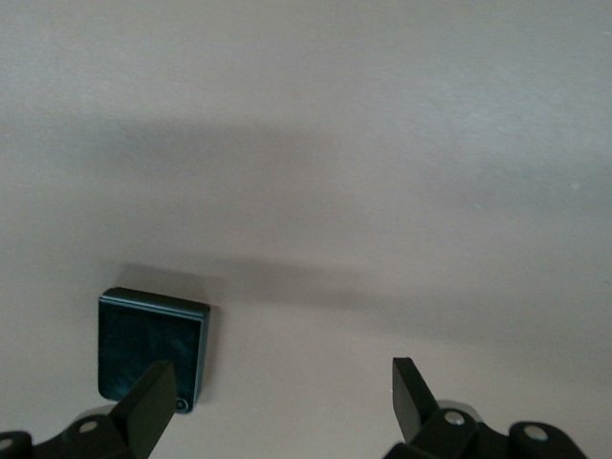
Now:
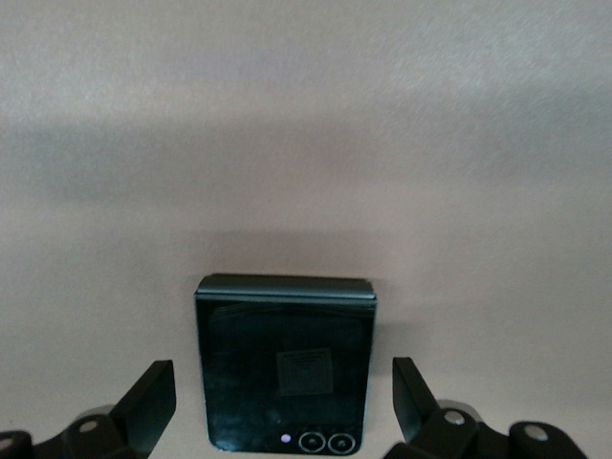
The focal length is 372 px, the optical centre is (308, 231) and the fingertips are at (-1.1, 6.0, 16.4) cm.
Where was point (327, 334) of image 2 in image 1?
[174, 333]
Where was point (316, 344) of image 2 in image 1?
[168, 339]
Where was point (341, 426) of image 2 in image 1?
[181, 393]
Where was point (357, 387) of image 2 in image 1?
[190, 369]
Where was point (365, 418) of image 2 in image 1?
[195, 389]
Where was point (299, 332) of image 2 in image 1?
[158, 330]
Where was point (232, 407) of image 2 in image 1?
[115, 372]
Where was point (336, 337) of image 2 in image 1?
[179, 336]
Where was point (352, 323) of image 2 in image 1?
[188, 329]
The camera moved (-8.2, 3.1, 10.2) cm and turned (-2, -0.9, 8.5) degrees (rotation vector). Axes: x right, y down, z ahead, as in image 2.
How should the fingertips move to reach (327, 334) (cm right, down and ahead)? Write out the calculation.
Match in image 1: (174, 333)
Lens distortion: small
Corrected for the turn = (174, 333) rotated by (2, 0.9, -8.5) degrees = (197, 337)
Parallax in x = 197 - 327 = -130 px
Pixels from centre = 197 - 308 = -111 px
Depth = (focal length · move right - pixels from centre · move ahead) / parallax = (372 · (-8.2) - (-111) · 10.2) / (-130) = (-3050.4 - (-1132.2)) / (-130) = -1918.2 / (-130) = 14.8 cm
Right of the camera = (x - centre x) · depth / focal length = (327 - 308) · 14.8 / 372 = 0.8 cm
Down from the camera = (y - centre y) · depth / focal length = (334 - 231) · 14.8 / 372 = 4.1 cm
Offset = (right, down, depth) - fingertips = (0.8, 4.1, 14.8) - (-1.1, 6.0, 16.4) = (1.9, -1.9, -1.6) cm
Between the fingers? no
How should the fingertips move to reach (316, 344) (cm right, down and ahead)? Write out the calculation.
Match in image 1: (168, 339)
Lens distortion: small
Corrected for the turn = (168, 339) rotated by (2, 0.9, -8.5) degrees = (192, 343)
Parallax in x = 192 - 316 = -124 px
Pixels from centre = 192 - 308 = -116 px
Depth = (focal length · move right - pixels from centre · move ahead) / parallax = (372 · (-8.2) - (-116) · 10.2) / (-124) = (-3050.4 - (-1183.2)) / (-124) = -1867.2 / (-124) = 15.1 cm
Right of the camera = (x - centre x) · depth / focal length = (316 - 308) · 15.1 / 372 = 0.3 cm
Down from the camera = (y - centre y) · depth / focal length = (344 - 231) · 15.1 / 372 = 4.6 cm
Offset = (right, down, depth) - fingertips = (0.3, 4.6, 15.1) - (-1.1, 6.0, 16.4) = (1.4, -1.4, -1.3) cm
Between the fingers? maybe
